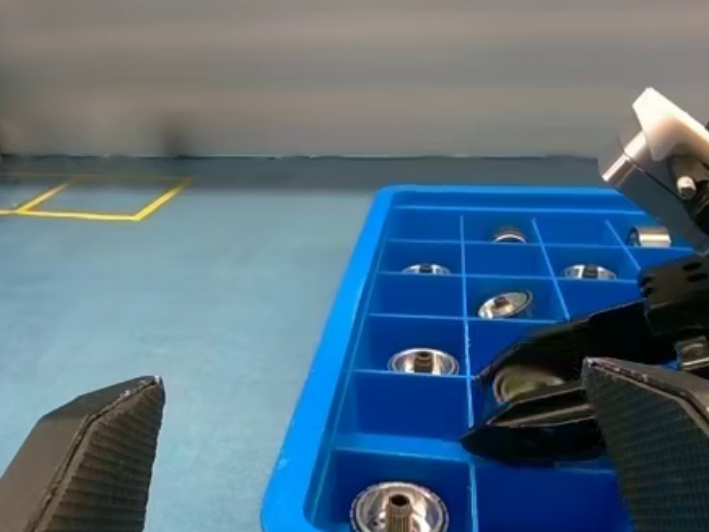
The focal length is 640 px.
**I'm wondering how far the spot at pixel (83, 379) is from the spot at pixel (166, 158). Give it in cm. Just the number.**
47.2

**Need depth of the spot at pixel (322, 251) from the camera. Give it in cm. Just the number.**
51.0

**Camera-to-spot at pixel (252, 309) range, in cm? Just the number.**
42.0

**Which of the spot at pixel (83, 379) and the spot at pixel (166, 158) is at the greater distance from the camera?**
spot at pixel (166, 158)

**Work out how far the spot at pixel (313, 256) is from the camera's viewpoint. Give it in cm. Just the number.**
50.3

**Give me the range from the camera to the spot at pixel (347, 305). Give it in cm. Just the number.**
30.2

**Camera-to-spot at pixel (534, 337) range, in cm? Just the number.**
27.4

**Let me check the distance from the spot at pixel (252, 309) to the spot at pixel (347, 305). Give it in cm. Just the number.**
13.4

